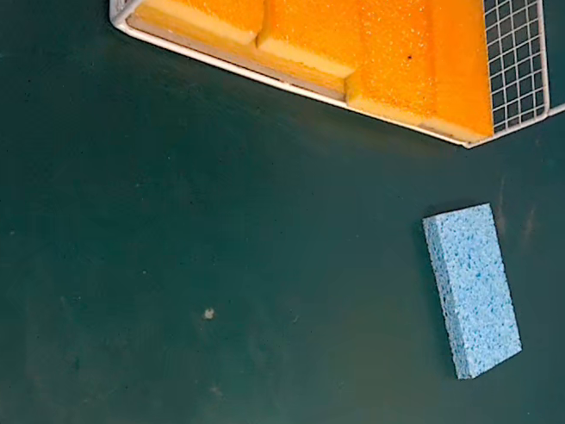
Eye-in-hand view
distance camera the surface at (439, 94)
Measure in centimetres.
about 41 cm

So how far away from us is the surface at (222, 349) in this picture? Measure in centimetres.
about 32 cm

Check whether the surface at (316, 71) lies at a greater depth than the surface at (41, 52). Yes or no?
yes

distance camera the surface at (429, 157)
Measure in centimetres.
about 45 cm

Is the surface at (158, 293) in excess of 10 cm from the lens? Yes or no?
yes

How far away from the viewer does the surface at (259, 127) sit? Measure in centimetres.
about 35 cm

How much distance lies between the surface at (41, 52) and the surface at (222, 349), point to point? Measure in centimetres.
about 16 cm

